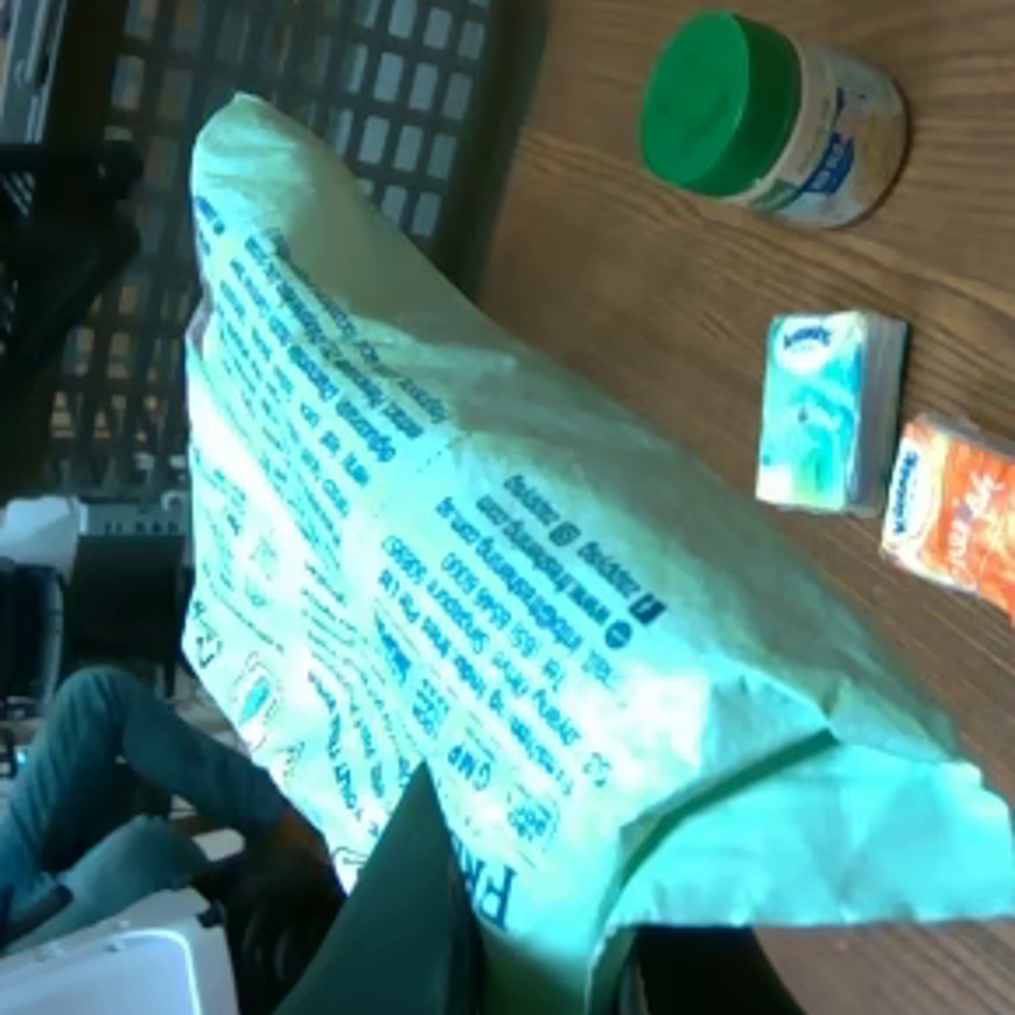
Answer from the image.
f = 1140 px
> open gripper how much for the jar? [centimetres] Digits only.
6.1
> Now determine: the orange Kleenex pack or the bag, which is farther from the camera?
orange Kleenex pack
> Measure the jar for me, longest side. [centimetres] Digits only.
10.0
> How far off is the jar from whoever took this picture? [centimetres] Digits only.
39.9
> Give me the direct distance from the jar at <771, 113> to the bag at <505, 607>. [centimetres] Digits only.
34.9
